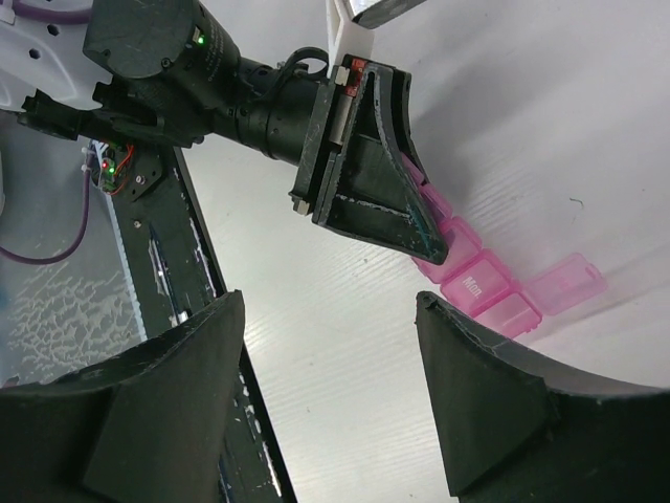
From where this photo was taken, how far away is the surface at [141, 114]? A rough figure will do. Answer in a sentence.
By my estimate, the surface at [141, 114] is 28 cm from the camera.
how much behind the surface at [459, 384] is the surface at [653, 244]
A rough figure will do. Answer in a sentence.
Relative to the surface at [459, 384], the surface at [653, 244] is further back by 15 cm.
From this vantage point, how far off is the surface at [250, 449]? A rough figure will do. Answer in a sentence.
The distance from the camera to the surface at [250, 449] comes out to 38 cm.
For the surface at [41, 220] and the surface at [227, 351], whose distance to the camera is larger? Answer in a sentence.
For the surface at [41, 220] versus the surface at [227, 351], the deeper object is the surface at [41, 220].
Where along the depth axis is the surface at [32, 308], counting from the camera? A rough figure will do. Answer in a sentence.
The surface at [32, 308] sits 60 cm from the camera.
how far away is the surface at [141, 114] from the surface at [41, 220]
A rough figure will do. Answer in a sentence.
The surface at [41, 220] and the surface at [141, 114] sit about 46 cm from each other.
Checking: how far is the surface at [250, 449] from the surface at [227, 351]? A rough figure will do. Answer in a sentence.
A string stretched from the surface at [250, 449] to the surface at [227, 351] would measure 30 cm.
